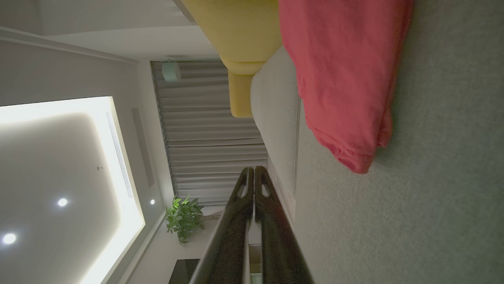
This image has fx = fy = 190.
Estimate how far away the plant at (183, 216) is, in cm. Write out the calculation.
Physical span ≈ 64.5 cm
Opposite edges: (172, 203), (195, 230)
Span in the image = √((195 − 172)² + (230 − 203)²) = 35 px
Distance = focal length × physical span / span in the image = 190 × 64.5 / 35 = 350.1 cm
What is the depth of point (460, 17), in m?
0.094
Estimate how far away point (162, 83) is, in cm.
349.0
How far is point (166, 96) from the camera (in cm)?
357.0
